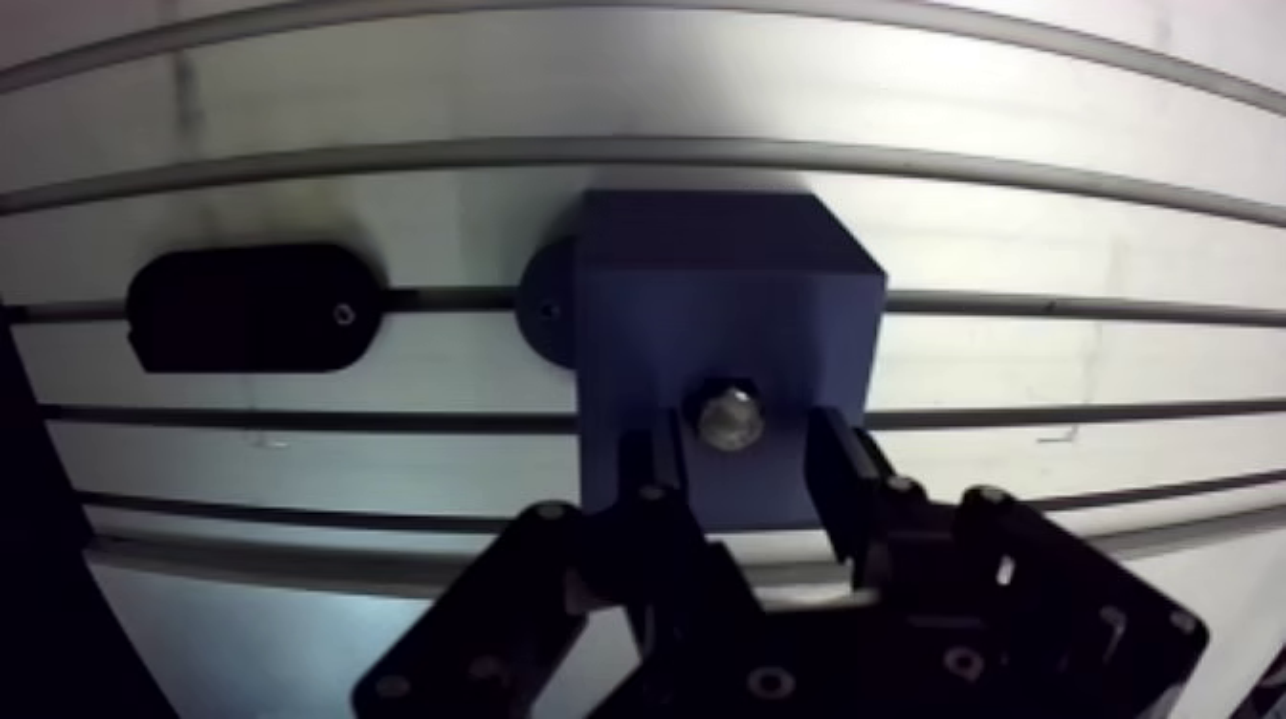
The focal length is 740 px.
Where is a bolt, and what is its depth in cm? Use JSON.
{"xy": [730, 419], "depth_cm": 17.7}
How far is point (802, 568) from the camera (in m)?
0.306
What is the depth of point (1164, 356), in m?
0.256
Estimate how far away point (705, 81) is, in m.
0.209
